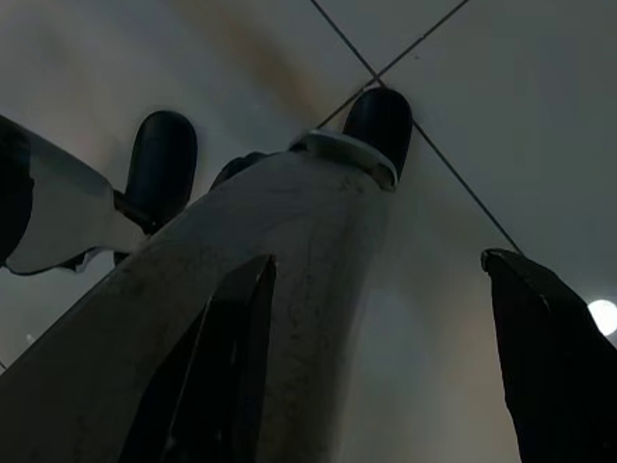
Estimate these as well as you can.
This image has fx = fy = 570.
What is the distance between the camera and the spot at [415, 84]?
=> approximately 578 mm
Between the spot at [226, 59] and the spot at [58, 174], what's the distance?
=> approximately 267 mm
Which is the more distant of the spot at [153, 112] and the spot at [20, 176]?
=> the spot at [153, 112]
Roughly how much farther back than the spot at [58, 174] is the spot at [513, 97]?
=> approximately 179 mm
